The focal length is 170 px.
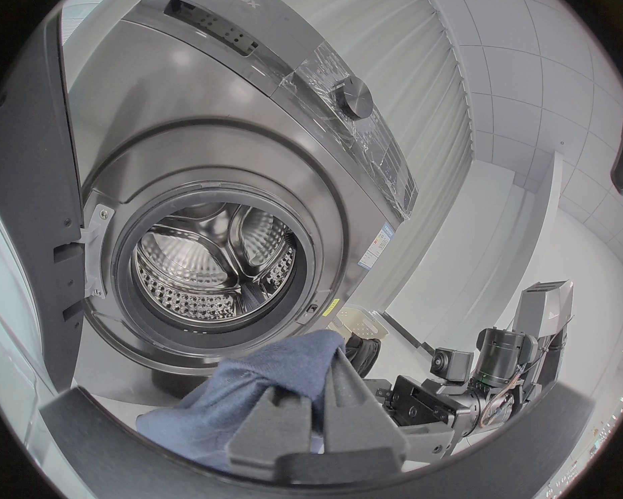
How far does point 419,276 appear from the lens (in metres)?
2.121

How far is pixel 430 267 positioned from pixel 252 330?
2.425 metres

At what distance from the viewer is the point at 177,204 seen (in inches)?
6.52

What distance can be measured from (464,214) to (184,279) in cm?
286.1

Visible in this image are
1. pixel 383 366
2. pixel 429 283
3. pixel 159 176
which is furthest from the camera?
pixel 429 283

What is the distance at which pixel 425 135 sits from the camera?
3.544 ft

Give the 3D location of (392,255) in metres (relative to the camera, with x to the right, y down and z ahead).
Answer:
(0.822, 0.063, 1.675)

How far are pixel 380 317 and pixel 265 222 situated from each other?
2.235 metres

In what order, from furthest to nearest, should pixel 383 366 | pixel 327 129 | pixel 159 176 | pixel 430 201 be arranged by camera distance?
pixel 430 201 → pixel 383 366 → pixel 327 129 → pixel 159 176

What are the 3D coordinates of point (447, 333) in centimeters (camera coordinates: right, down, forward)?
(175.6, 108.6, 174.8)

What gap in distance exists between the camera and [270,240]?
59.6cm

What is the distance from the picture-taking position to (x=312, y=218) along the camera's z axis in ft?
0.928

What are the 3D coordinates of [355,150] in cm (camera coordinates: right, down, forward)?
(6.7, -15.2, 24.1)

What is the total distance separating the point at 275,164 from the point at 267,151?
21mm

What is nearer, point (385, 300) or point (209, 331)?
point (209, 331)

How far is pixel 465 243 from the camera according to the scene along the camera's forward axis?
179.8cm

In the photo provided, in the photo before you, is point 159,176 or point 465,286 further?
point 465,286

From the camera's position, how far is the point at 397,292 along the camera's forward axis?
7.463 ft

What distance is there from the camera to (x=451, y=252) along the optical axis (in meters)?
1.906

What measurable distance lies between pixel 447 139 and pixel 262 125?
1.953 m

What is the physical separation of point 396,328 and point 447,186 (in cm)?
192.9

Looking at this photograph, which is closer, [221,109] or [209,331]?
[221,109]

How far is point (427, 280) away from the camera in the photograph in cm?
205.0
